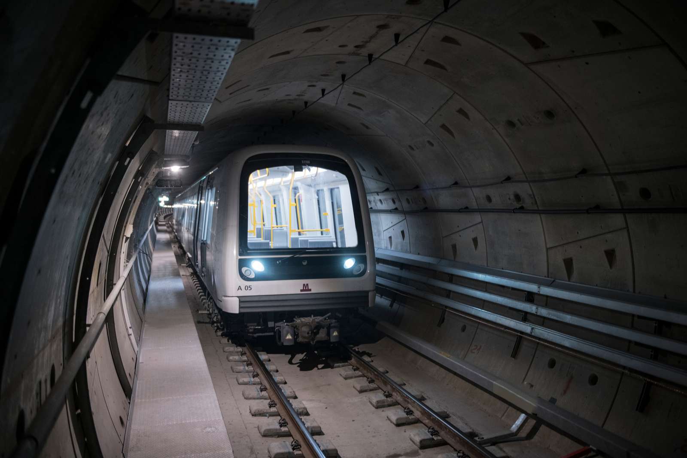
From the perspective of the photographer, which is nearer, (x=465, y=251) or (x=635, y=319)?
(x=635, y=319)

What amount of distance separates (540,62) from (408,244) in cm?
625

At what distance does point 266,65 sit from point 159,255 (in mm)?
16492

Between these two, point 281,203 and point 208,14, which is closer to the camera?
point 208,14

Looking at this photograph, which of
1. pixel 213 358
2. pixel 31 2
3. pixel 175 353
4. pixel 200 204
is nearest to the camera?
pixel 31 2

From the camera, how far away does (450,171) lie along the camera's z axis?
28.4 ft

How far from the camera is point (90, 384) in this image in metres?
4.57

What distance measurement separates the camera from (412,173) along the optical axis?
1004cm

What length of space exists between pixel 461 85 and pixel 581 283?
2796mm

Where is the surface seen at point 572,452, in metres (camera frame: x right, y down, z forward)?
(2.14, 2.09, 5.16)

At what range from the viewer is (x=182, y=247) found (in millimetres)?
26953

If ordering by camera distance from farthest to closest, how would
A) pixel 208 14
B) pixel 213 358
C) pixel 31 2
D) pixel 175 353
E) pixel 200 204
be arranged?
pixel 200 204 → pixel 213 358 → pixel 175 353 → pixel 208 14 → pixel 31 2

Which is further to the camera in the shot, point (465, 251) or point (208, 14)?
point (465, 251)

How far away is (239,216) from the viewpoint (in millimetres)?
7633

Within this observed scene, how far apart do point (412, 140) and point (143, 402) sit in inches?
231

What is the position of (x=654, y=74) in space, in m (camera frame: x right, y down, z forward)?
(2.53, -1.25, 4.48)

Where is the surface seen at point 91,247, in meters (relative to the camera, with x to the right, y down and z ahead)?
(-2.12, 0.16, 4.63)

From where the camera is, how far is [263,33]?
5.55m

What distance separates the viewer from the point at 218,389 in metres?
7.10

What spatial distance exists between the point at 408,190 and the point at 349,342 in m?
3.07

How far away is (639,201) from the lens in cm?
541

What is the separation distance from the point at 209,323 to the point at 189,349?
3.98m

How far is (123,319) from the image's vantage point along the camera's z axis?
805 cm
